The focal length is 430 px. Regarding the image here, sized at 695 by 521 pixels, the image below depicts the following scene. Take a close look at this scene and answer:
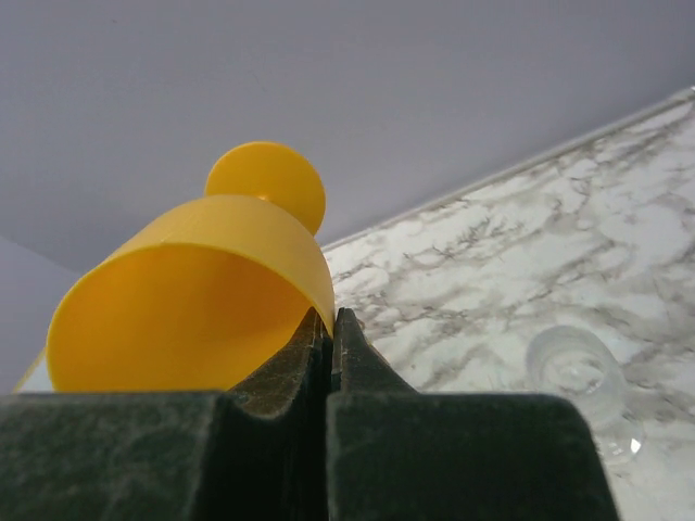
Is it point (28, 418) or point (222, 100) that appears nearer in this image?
point (28, 418)

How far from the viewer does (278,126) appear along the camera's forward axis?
64.7cm

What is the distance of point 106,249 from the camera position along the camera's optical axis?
875mm

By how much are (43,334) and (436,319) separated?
2.560 feet

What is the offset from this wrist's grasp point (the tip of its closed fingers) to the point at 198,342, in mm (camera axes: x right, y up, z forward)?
(-57, -13, 26)

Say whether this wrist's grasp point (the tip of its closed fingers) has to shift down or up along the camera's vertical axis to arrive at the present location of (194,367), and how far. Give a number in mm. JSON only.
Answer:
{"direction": "down", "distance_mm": 22}

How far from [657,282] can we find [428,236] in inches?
12.97

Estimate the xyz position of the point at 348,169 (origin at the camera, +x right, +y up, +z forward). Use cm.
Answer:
(-0.5, 15.7, 71.5)

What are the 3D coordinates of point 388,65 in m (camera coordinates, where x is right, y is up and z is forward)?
(0.051, 0.269, 0.575)

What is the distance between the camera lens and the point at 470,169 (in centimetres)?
71.3

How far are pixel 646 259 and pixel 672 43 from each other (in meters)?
0.301

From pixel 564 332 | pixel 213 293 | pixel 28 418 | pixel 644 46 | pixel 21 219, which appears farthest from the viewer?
pixel 21 219

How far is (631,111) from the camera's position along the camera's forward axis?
0.622 meters

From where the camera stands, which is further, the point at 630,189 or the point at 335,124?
the point at 335,124

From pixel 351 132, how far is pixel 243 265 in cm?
50.8

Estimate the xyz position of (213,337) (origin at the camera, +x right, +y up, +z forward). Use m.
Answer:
(-0.058, -0.031, 0.180)

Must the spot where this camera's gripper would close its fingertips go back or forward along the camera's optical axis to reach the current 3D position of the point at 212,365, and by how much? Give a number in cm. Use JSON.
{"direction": "forward", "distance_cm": 2.3}

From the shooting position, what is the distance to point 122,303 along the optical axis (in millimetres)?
151

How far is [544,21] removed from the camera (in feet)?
1.743

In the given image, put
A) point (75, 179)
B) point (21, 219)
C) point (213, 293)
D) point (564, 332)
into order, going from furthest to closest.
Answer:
1. point (21, 219)
2. point (75, 179)
3. point (564, 332)
4. point (213, 293)

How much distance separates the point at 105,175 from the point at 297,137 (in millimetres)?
341

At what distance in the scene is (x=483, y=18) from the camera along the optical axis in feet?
1.736

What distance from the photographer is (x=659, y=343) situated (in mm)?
441

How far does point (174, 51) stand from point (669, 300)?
2.185ft

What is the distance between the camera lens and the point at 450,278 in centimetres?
64.0

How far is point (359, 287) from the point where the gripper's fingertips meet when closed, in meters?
0.589
